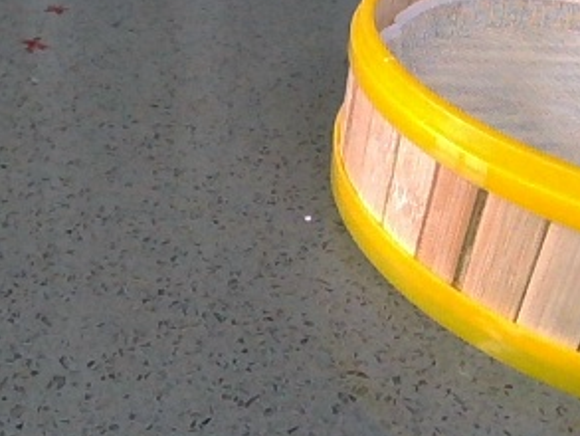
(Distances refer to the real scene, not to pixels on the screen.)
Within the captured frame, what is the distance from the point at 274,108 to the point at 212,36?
0.278 feet

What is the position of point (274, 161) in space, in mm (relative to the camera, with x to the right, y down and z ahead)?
(-7, -23, 325)

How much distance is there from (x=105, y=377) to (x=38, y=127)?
0.145m

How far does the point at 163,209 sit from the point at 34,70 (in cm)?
13.1

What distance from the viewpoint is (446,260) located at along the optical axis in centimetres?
24.4

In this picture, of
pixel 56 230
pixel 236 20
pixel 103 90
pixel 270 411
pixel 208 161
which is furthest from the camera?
pixel 236 20

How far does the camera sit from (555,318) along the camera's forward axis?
228 millimetres

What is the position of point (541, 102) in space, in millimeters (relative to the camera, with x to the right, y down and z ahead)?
(101, -47, 327)

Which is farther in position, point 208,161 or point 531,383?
point 208,161

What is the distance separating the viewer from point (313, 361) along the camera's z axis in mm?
239

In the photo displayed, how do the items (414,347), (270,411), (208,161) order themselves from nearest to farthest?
(270,411) → (414,347) → (208,161)

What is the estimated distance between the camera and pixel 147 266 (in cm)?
26.4

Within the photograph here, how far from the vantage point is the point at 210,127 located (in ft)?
1.124

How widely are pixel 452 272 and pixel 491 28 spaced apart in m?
0.168

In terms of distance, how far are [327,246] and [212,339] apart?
0.062 m

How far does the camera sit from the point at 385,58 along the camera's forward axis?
0.256m

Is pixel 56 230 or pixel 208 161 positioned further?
pixel 208 161

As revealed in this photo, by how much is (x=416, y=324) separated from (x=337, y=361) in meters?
0.032

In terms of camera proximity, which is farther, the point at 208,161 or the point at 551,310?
the point at 208,161

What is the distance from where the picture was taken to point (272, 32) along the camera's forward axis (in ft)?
1.414

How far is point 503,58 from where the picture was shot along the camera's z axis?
35.3 cm

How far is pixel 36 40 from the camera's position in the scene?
399mm

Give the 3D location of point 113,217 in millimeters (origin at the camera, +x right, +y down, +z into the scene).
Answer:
(-64, 0, 284)
